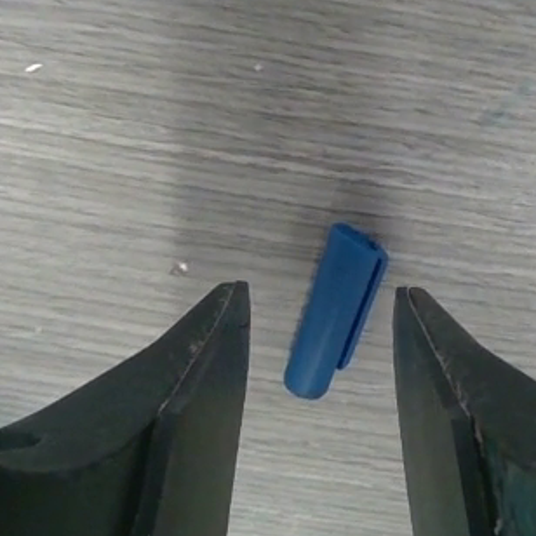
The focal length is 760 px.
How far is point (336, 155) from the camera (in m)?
0.164
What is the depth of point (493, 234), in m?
0.168
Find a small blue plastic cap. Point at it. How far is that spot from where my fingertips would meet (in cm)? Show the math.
Where the fingertips would meet: pixel (316, 304), depth ≈ 14.9 cm
Small blue plastic cap: pixel (338, 305), depth ≈ 16.9 cm
Ahead = object depth − fingertip depth = 16.9 − 14.9 = 2.0 cm
Right of the fingertips ≈ 0.4 cm
Down from the fingertips ≈ 0.3 cm
Straight-line distance = √(ahead² + right² + down²) = √(2.0² + 0.4² + 0.3²) = 2.1 cm
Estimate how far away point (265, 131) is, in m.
0.163
